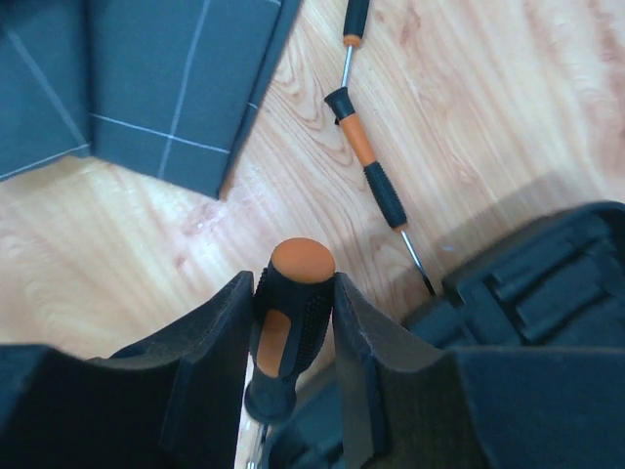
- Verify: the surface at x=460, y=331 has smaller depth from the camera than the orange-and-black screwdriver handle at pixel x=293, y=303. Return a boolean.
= false
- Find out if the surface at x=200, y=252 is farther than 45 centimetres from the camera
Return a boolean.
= false
